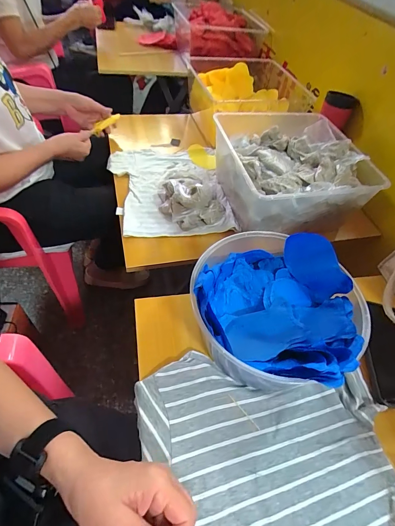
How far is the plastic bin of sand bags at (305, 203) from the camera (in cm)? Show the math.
Edge pixels: (217, 179), (389, 180)
Actual size ≈ 39.3 cm
Size in the image = √((389 - 217)² + (180 - 179)²) = 172 px
Focal length ≈ 300 px
Distance = focal length · actual size / size in the image = 300 · 39.3 / 172 = 68.5 cm
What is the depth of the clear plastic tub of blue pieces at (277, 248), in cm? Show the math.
Edge pixels: (192, 311), (369, 311)
Actual size ≈ 24.7 cm
Size in the image = 369 - 192 = 177 px
Distance = focal length · actual size / size in the image = 300 · 24.7 / 177 = 41.9 cm
